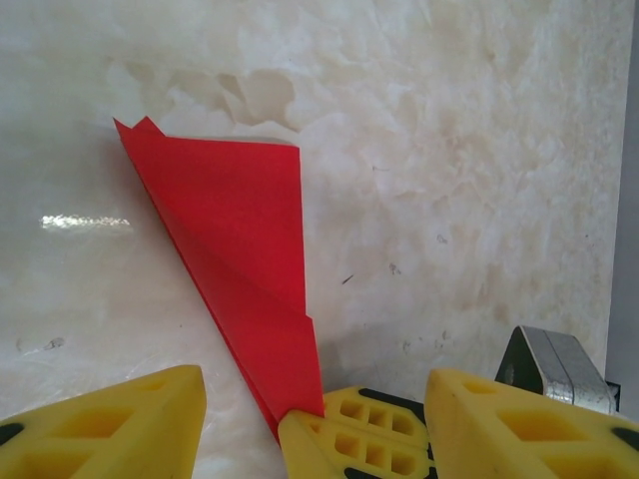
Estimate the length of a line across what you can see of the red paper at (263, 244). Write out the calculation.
True size ≈ 5.6 cm
Opposite edges: (193, 281), (302, 225)
Apparent size = √((302 − 193)² + (281 − 225)²) = 123 px
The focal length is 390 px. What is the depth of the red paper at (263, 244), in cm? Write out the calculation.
Distance from the camera = focal length × true size ÷ apparent size = 390 × 5.6 ÷ 123 = 17.8 cm
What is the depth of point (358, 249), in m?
0.22
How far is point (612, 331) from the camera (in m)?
0.59
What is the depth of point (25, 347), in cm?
12.7
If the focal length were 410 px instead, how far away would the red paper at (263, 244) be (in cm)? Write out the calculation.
Distance from the camera = focal length × true size ÷ apparent size = 410 × 5.6 ÷ 123 = 18.7 cm
